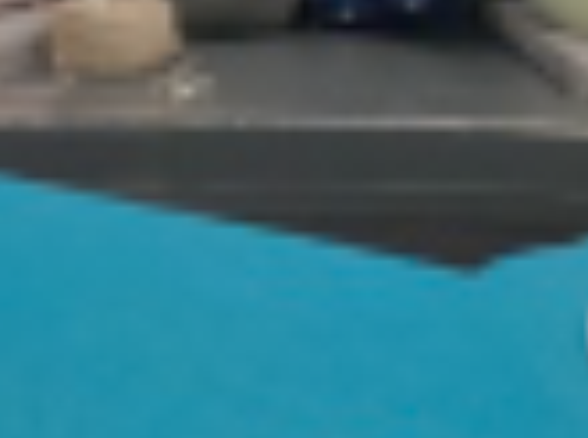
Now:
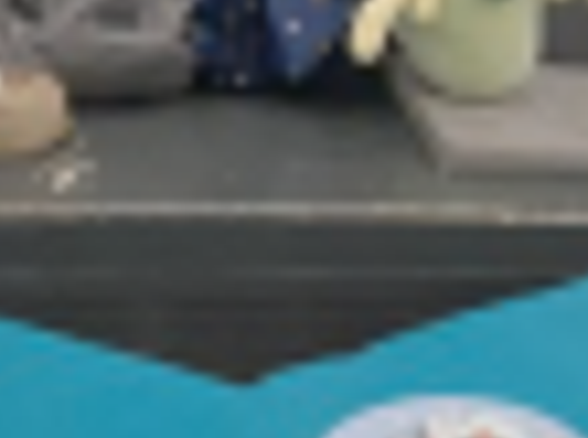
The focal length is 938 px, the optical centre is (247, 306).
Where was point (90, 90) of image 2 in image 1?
[191, 17]
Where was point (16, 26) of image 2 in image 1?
out of view
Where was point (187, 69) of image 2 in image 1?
out of view
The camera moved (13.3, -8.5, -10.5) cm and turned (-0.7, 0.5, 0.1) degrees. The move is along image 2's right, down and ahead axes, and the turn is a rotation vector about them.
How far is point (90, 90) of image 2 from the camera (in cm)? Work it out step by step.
Match in image 1: (191, 17)
Lens distortion: too large to triangulate
Depth by eye ≈ 125.9 cm
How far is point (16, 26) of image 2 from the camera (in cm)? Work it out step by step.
Match in image 1: out of view, so can't triangulate
Depth by eye ≈ 121.4 cm
